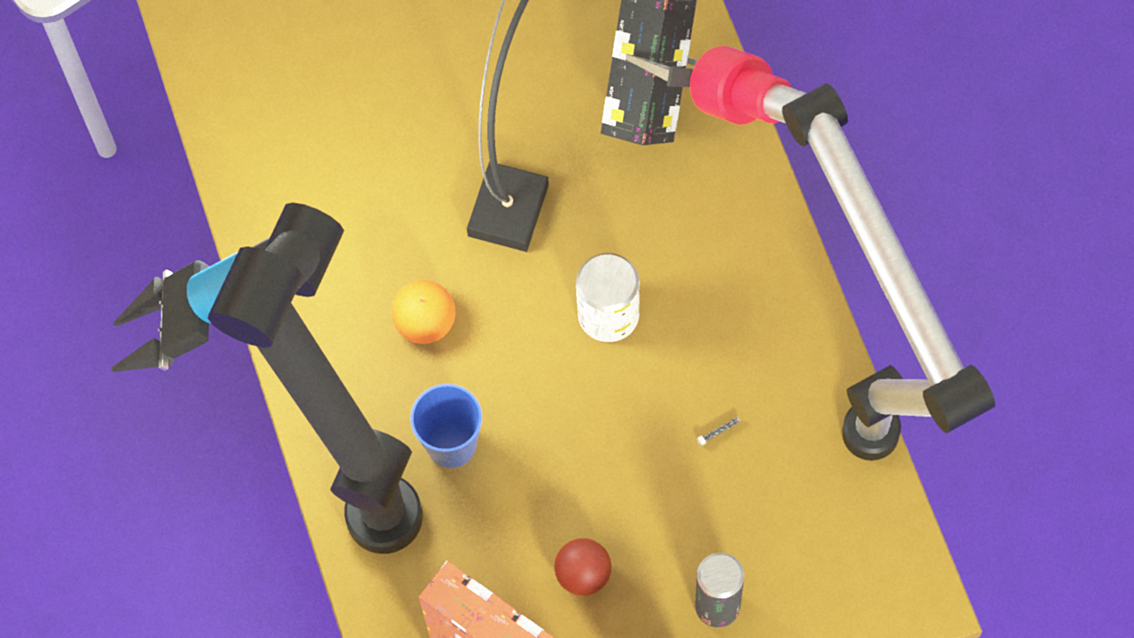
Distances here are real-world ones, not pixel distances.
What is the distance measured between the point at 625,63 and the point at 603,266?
264 mm

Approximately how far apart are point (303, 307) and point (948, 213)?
1.12 m

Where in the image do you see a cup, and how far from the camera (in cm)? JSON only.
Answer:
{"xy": [447, 424], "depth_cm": 333.3}

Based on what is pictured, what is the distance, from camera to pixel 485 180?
3.29 metres

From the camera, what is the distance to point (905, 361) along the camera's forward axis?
3.99 meters

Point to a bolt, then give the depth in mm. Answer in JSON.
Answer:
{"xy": [717, 431], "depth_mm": 3316}

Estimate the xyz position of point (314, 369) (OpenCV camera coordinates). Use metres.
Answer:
(-0.257, 0.052, 2.840)

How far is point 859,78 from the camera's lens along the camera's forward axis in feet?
13.64

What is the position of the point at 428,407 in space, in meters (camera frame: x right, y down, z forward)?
(-0.163, 0.104, 3.275)

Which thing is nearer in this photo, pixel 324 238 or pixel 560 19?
pixel 324 238

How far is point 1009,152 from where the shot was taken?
13.473 ft

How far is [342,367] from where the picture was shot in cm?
336.7

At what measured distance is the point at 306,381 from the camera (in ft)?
9.33

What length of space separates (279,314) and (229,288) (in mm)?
54

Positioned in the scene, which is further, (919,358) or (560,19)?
(560,19)

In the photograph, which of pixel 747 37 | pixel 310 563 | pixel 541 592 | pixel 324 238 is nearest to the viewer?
pixel 324 238

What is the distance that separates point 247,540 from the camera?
391.8 centimetres

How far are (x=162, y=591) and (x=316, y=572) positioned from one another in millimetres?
217

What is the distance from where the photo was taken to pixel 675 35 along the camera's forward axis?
3.37 metres
